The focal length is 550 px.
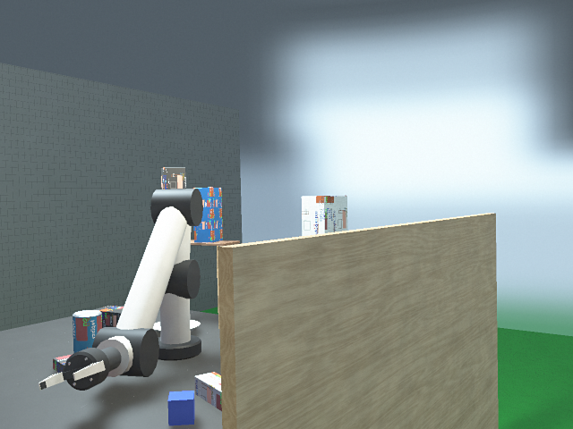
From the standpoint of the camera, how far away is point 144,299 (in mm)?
1210

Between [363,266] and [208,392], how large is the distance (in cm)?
47.5

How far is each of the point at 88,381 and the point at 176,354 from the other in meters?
0.394

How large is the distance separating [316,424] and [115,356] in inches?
21.22

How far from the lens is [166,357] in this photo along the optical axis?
1350mm

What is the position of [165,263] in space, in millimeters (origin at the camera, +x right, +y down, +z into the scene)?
(-289, 117, 1289)

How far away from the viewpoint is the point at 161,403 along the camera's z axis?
106.7cm

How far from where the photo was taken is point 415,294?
0.949 metres

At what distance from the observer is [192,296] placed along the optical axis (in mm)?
1391

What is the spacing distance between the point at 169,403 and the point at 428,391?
0.464 metres

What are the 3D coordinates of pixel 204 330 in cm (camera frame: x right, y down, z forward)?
(-25.2, 35.8, 166.9)

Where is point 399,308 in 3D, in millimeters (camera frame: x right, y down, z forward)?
(182, 153, 892)

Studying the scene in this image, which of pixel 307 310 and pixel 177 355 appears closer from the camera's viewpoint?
pixel 307 310

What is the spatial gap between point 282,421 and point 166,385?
2.039 feet

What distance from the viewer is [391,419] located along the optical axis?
86.6cm

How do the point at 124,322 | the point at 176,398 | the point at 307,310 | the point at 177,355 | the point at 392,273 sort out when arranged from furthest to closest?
the point at 177,355, the point at 124,322, the point at 176,398, the point at 392,273, the point at 307,310

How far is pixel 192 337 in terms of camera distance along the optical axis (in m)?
1.444

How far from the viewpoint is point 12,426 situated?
95.8 cm

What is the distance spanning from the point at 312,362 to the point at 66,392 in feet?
2.300

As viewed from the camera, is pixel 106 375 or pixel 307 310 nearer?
pixel 307 310

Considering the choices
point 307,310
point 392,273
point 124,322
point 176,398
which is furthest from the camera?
point 124,322

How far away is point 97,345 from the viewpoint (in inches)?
44.39
